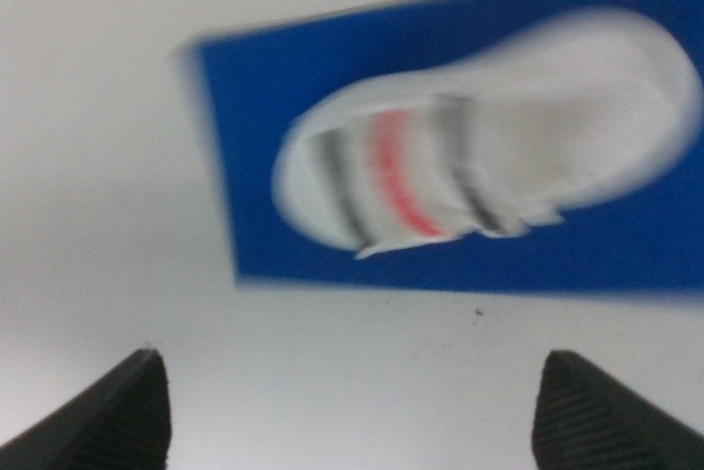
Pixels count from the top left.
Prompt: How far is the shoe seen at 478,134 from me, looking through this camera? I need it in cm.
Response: 18.6 centimetres

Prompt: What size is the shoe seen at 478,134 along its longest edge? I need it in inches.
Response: 5.8 inches

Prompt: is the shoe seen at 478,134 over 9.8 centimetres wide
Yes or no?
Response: no

